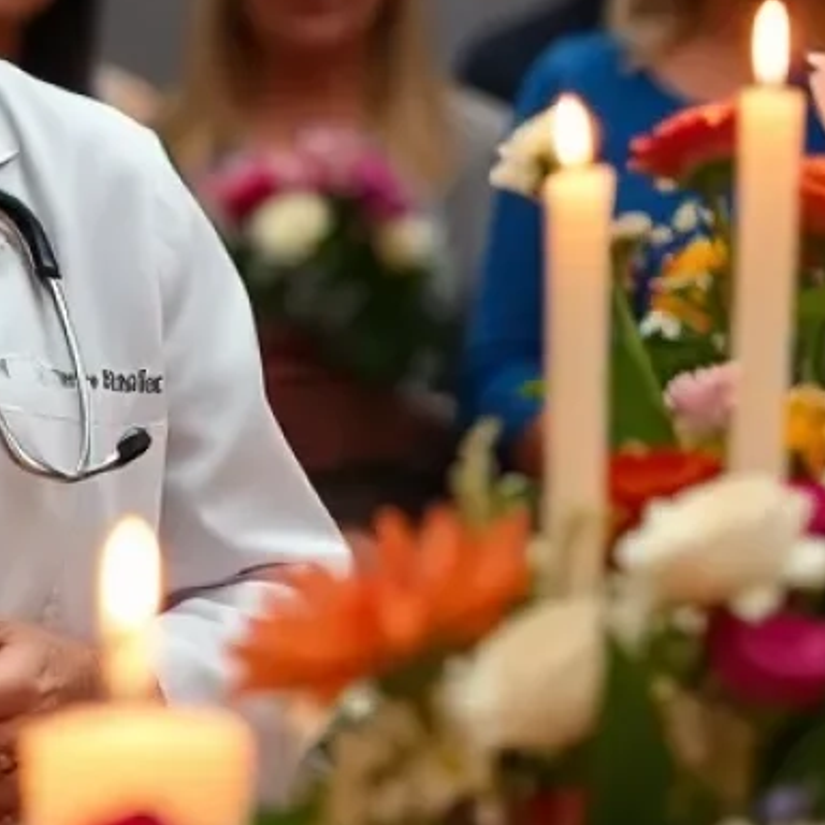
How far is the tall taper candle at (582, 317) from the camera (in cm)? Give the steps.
Endpoints: (576, 99), (576, 595)
True size ~ 15.7 cm
Size in the image = 595 - 99 = 496 px
Focal length ~ 5310 px
Depth = focal length * true size / size in the image = 5310 * 15.7 / 496 = 168.1 cm
